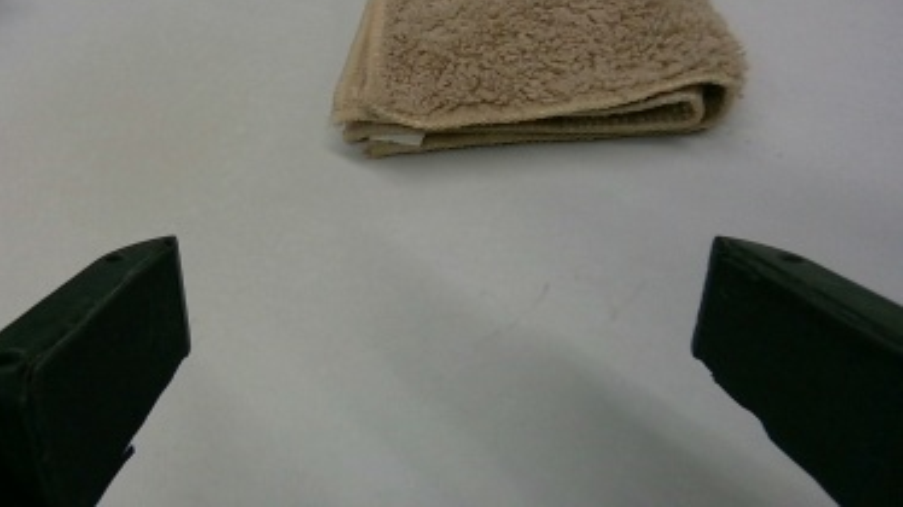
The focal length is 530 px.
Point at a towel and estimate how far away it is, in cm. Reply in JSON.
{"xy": [546, 35], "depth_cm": 18.4}
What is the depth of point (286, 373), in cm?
14.8
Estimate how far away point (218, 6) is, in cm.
28.1
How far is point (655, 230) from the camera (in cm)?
15.0
